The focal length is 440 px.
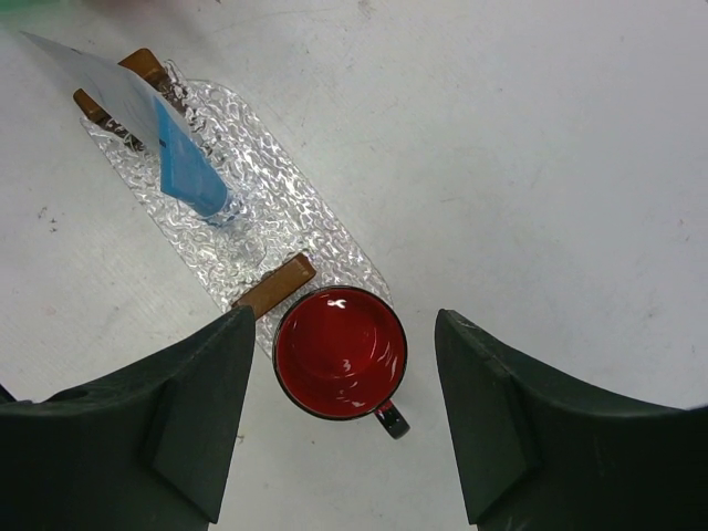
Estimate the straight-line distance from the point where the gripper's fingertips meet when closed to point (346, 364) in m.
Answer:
0.223

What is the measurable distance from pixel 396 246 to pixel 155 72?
0.734 ft

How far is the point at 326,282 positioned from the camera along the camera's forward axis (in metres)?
0.373

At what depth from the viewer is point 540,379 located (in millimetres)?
85

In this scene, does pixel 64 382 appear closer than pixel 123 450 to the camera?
No

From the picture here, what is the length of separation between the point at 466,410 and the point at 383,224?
0.910ft

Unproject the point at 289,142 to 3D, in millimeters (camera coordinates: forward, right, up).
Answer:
(374, -54, 105)

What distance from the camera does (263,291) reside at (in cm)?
28.8

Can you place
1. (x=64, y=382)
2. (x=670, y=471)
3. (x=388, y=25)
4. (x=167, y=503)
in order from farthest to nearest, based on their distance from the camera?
(x=388, y=25) → (x=64, y=382) → (x=167, y=503) → (x=670, y=471)

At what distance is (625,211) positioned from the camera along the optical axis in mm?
402

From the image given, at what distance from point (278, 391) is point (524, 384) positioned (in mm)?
314

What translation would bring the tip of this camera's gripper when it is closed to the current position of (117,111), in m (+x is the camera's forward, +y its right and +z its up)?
(0.091, -0.127, 0.104)

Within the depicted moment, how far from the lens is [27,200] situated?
35.2cm

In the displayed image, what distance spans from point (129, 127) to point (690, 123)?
1.585 ft

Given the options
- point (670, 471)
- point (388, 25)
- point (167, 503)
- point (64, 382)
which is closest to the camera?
point (670, 471)

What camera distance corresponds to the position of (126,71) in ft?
0.644

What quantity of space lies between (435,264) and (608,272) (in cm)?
16.5

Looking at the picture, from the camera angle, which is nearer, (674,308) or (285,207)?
(285,207)

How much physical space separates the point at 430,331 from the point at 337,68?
0.801ft

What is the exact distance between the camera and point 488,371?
9.4 centimetres

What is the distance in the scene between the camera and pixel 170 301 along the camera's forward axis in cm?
36.2

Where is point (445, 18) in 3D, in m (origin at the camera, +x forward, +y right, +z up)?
(0.389, 0.084, 0.221)

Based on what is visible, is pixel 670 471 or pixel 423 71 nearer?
pixel 670 471

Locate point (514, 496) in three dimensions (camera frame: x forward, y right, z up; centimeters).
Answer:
(8.0, 3.0, -4.3)

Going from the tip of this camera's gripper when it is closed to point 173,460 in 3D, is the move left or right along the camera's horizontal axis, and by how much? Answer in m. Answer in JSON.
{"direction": "left", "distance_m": 0.031}

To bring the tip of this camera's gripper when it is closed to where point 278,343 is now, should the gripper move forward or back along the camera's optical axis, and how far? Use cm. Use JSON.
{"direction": "forward", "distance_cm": 13.2}

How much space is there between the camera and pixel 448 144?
0.387 meters
